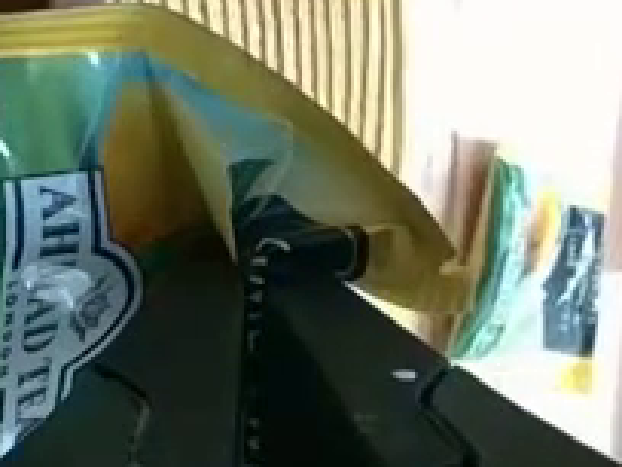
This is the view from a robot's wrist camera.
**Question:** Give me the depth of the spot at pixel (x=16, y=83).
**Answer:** The spot at pixel (x=16, y=83) lies at roughly 9.5 cm from the camera.

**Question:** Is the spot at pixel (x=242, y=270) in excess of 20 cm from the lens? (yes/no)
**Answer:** No

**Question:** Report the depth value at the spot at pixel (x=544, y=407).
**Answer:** The spot at pixel (x=544, y=407) sits 31.4 cm from the camera.

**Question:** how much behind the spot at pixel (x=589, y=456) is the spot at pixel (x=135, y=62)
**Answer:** The front-to-back separation from the spot at pixel (x=589, y=456) back to the spot at pixel (x=135, y=62) is 3.1 cm.

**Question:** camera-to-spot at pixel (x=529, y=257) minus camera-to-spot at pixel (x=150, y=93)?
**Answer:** The distance from the camera to the spot at pixel (x=529, y=257) exceeds that to the spot at pixel (x=150, y=93) by 18.8 cm.

